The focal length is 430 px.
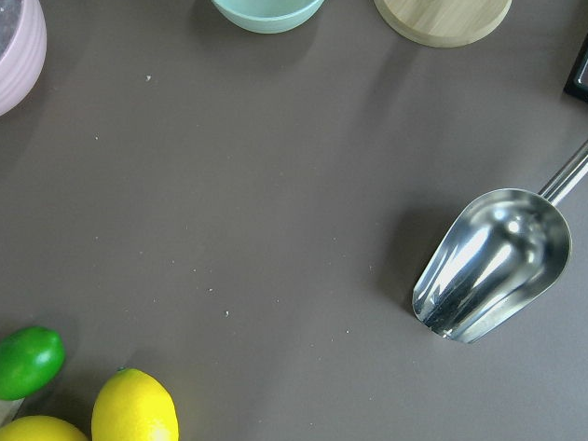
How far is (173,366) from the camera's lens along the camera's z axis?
0.396 meters

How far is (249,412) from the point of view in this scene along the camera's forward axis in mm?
388

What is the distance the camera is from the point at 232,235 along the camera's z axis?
0.418 meters

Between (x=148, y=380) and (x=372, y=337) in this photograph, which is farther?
(x=372, y=337)

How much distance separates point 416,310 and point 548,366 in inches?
5.20

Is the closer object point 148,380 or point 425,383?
point 148,380

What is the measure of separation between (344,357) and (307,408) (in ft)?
0.184

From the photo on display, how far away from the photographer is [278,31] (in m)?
0.427

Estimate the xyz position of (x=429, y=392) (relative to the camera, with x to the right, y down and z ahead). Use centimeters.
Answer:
(12.2, 15.6, 38.8)

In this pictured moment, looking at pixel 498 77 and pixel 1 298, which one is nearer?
pixel 1 298

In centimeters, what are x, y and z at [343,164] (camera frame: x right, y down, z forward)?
(4.9, -5.6, 42.9)

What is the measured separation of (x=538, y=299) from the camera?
0.401 meters

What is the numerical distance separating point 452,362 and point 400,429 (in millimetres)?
76

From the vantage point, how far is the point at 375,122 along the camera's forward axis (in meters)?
0.436

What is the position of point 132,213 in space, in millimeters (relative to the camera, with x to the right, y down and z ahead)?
(-158, -6, 423)

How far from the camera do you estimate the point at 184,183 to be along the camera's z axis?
428 mm

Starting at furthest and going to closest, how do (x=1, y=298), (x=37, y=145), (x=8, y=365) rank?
(x=37, y=145) > (x=1, y=298) > (x=8, y=365)

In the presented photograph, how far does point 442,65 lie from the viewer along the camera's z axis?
1.465ft

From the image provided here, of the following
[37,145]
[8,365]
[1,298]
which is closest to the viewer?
[8,365]

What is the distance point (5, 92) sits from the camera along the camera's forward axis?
14.93 inches

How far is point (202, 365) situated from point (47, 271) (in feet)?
0.578

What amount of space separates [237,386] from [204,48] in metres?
0.341

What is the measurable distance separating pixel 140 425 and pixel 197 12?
15.90 inches
